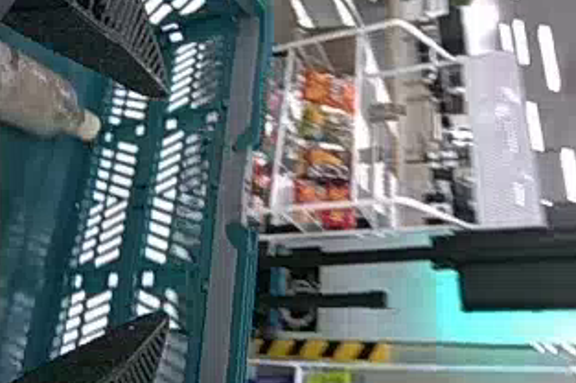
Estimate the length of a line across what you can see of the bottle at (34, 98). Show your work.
Real span ≈ 6.5 cm
Endpoints: (17, 127), (52, 70)
Span in pixels = √((52 − 17)² + (127 − 70)²) = 67 px
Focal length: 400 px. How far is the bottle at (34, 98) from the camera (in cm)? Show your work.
Depth = focal length × real span ÷ span in pixels = 400 × 6.5 ÷ 67 = 38.8 cm
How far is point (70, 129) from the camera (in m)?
0.431
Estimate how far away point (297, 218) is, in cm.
139.8
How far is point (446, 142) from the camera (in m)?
9.197
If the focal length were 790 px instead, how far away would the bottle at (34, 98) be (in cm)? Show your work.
Depth = focal length × real span ÷ span in pixels = 790 × 6.5 ÷ 67 = 76.6 cm
